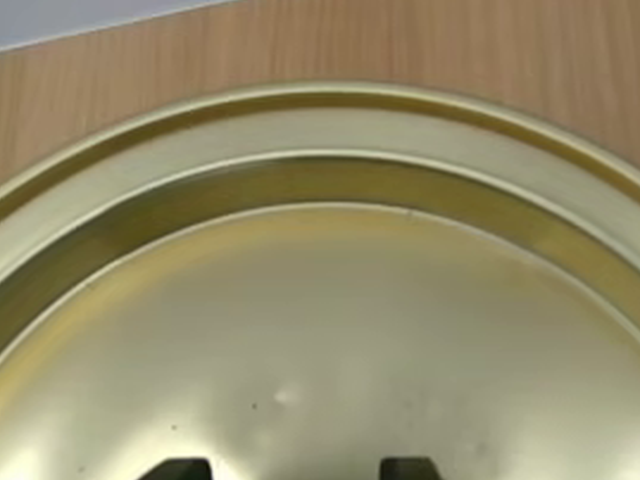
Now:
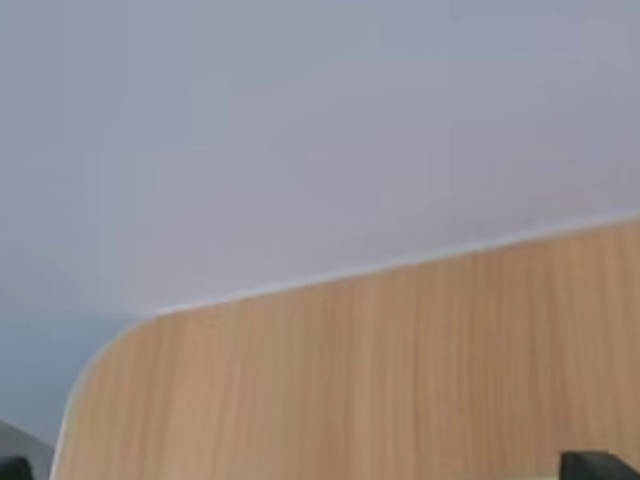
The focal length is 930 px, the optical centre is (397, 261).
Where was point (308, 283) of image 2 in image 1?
[160, 11]
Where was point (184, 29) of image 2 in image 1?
out of view
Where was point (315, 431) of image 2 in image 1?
hidden
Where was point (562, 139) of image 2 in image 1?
out of view
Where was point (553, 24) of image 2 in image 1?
out of view
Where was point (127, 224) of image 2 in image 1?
out of view
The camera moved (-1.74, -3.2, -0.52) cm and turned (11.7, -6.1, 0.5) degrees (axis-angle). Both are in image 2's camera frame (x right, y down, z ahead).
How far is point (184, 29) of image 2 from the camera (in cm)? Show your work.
In image 1: out of view, so can't triangulate
Depth ≈ 28.1 cm
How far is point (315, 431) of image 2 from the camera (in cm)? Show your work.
In image 1: hidden, so can't triangulate
Depth ≈ 36.4 cm
